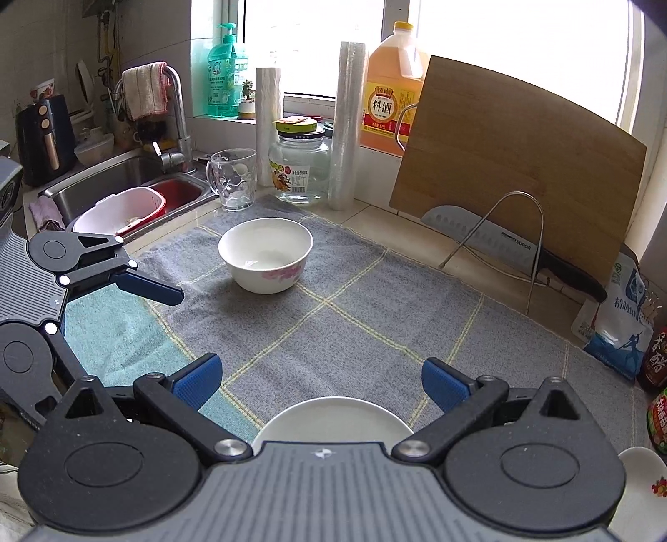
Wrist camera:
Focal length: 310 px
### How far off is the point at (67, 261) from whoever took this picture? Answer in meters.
The camera is 0.152 m from the point at (67, 261).

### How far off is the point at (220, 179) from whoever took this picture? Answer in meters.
The camera is 0.482 m from the point at (220, 179).

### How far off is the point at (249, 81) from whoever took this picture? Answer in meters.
The camera is 0.642 m from the point at (249, 81).

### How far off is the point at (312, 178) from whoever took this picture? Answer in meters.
The camera is 0.521 m from the point at (312, 178).

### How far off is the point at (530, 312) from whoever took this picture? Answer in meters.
The camera is 0.364 m from the point at (530, 312).

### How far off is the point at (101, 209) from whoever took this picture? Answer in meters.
The camera is 0.556 m from the point at (101, 209).

